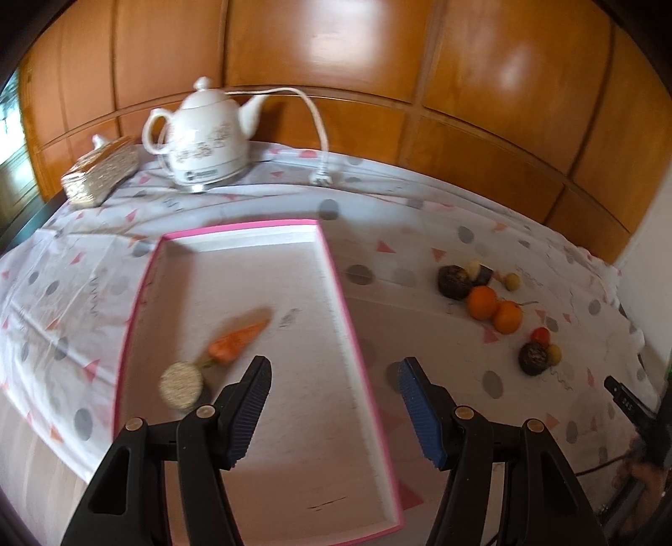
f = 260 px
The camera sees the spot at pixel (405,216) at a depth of 35.4 centimeters.
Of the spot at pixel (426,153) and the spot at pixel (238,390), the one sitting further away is the spot at pixel (426,153).
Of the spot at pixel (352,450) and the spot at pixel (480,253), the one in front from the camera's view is the spot at pixel (352,450).
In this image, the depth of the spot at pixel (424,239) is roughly 34.6 centimeters.
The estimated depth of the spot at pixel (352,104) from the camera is 37.3 centimeters.
